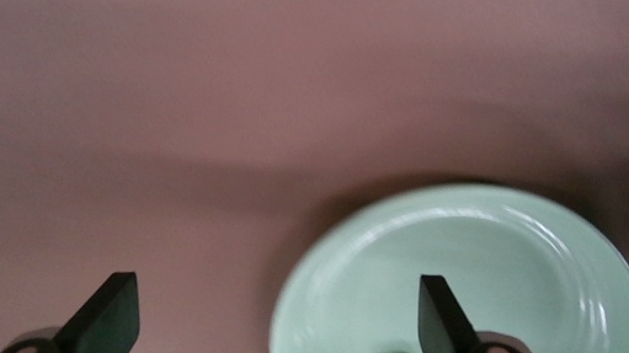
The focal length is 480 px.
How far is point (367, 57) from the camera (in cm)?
23.9
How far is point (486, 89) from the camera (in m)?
0.24
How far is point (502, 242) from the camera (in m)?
0.26
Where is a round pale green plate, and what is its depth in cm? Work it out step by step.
Position in the image: (534, 276)
Edges: (272, 321), (625, 264)
Size in the image = √((625 − 272)² + (321 − 264)²) = 358 px
Physical size ≈ 18.2 cm
Depth = focal length × physical size ÷ size in the image = 480 × 18.2 ÷ 358 = 24.4 cm
